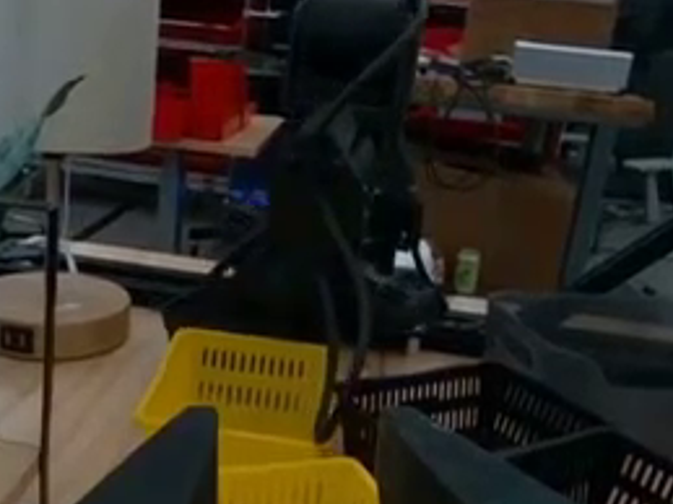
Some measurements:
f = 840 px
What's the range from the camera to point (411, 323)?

831 mm.

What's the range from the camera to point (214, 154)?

2408 mm.

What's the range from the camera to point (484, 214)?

2444 mm.

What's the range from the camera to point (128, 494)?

75 mm.

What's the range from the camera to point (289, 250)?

588 mm.

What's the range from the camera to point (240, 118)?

2638 mm.

